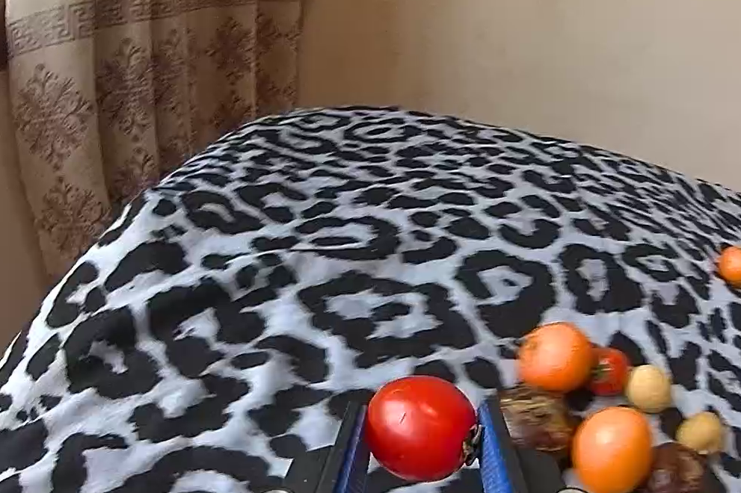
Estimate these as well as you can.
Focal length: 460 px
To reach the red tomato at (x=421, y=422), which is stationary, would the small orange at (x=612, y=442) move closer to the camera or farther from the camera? closer
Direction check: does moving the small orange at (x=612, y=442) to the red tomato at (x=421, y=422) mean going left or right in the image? left
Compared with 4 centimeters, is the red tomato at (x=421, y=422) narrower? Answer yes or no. yes
